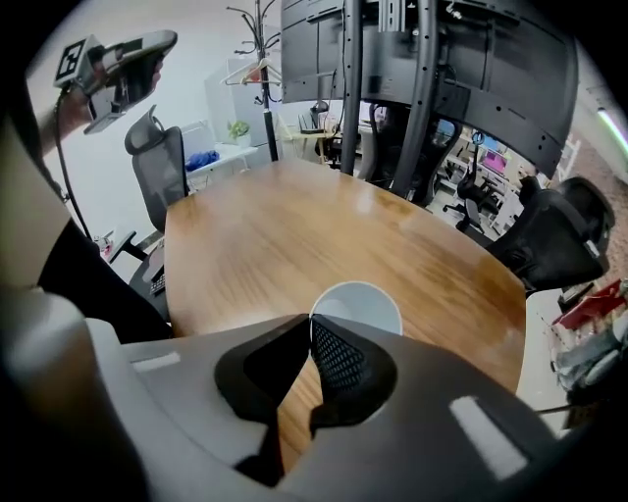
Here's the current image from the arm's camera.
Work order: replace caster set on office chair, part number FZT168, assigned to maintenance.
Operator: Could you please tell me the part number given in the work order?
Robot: The part number is FZT168.
Operator: Judging from the image, how far is the surface at (342, 221) from the table located at (293, 235)? [inches] Return JSON.
Robot: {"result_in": 4.3}
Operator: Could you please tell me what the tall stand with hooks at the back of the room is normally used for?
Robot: Hanging coats and clothes
Operator: What is the depth value of the table located at (293, 235)? [inches] Return JSON.
Robot: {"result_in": 11.1}
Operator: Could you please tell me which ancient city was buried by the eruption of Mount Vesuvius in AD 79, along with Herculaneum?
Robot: Pompeii was buried by that eruption.
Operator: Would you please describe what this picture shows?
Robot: A gripper reaches towards a white cup on a wooden table in an office, with black chairs, a large screen on a stand and a person holding a handheld device nearby.
Operator: Camera distance of the surface at (241, 265)? [inches] Return JSON.
Robot: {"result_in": 9.4}
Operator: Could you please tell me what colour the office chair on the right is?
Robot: Black
Operator: Which is nearer to us in this shot, the surface at (404, 325) or the surface at (327, 216)? Return JSON.
Robot: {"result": "surface at (404, 325)"}
